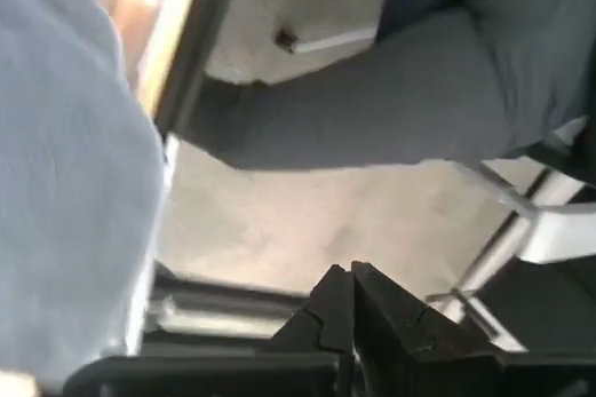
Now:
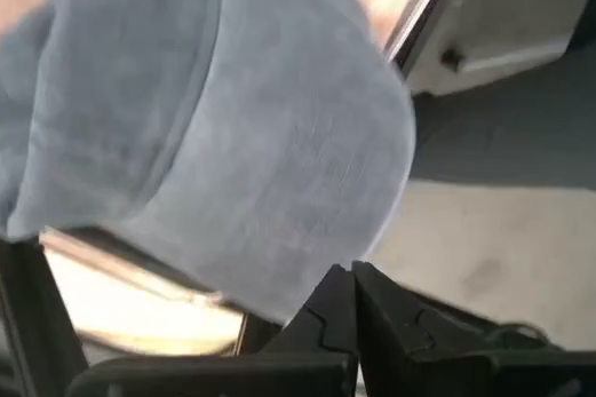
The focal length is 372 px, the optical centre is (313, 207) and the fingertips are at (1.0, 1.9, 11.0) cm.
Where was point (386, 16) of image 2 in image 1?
[132, 11]
